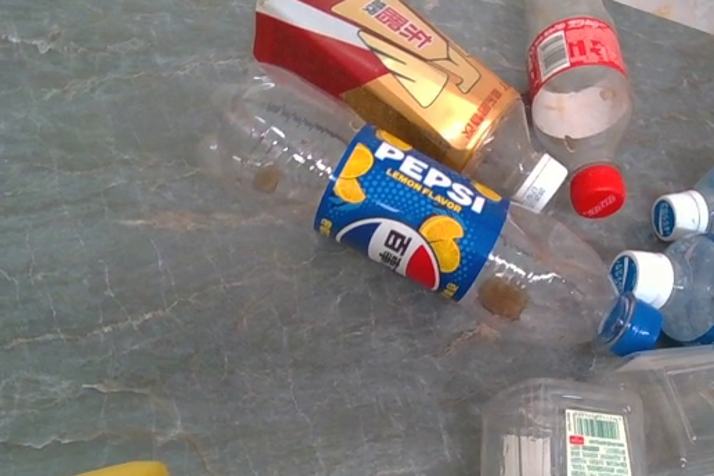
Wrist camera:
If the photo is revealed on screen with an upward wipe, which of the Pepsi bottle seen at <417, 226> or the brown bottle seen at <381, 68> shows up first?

the Pepsi bottle

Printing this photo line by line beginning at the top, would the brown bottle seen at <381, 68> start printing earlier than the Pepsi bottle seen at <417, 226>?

yes

